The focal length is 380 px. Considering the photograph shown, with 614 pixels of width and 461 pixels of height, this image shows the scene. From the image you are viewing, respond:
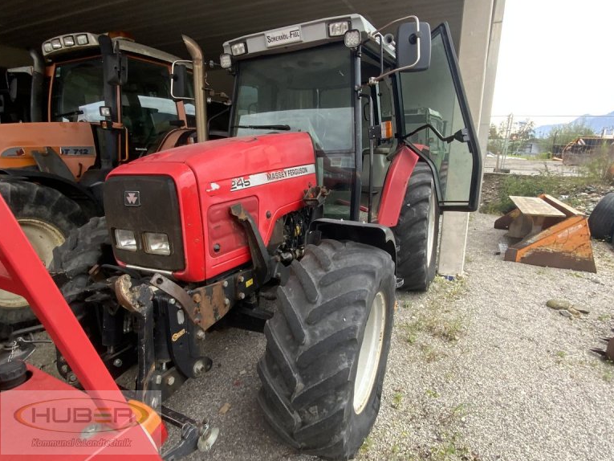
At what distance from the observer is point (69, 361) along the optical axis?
1.15 m

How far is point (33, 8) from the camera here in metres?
6.69

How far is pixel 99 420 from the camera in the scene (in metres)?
1.22

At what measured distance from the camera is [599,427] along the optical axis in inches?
83.8

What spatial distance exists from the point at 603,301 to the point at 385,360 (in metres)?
2.91

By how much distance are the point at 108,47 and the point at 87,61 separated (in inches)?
29.8

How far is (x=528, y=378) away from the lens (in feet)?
8.35

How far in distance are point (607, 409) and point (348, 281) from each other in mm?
1847

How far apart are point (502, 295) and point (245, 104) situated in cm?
310

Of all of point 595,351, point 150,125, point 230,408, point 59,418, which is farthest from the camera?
point 150,125

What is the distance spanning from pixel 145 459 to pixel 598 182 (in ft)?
37.0

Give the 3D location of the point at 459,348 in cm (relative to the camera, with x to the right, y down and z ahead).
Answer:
(115, 90, 288)

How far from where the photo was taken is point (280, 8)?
250 inches

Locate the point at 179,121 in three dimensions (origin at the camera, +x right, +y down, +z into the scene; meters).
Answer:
(-1.47, -1.25, 4.36)

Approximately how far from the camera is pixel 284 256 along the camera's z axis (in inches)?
94.2

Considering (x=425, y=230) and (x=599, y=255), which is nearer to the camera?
(x=425, y=230)

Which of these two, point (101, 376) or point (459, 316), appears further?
point (459, 316)

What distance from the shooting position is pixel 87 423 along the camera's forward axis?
1207 mm

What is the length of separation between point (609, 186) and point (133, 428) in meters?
11.2

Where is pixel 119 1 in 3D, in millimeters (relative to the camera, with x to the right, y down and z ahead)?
(-3072, -3746, 6212)

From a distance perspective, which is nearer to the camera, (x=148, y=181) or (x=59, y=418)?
(x=59, y=418)

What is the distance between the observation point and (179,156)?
6.37 ft

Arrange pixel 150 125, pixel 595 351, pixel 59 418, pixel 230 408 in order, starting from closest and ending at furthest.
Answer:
pixel 59 418 < pixel 230 408 < pixel 595 351 < pixel 150 125
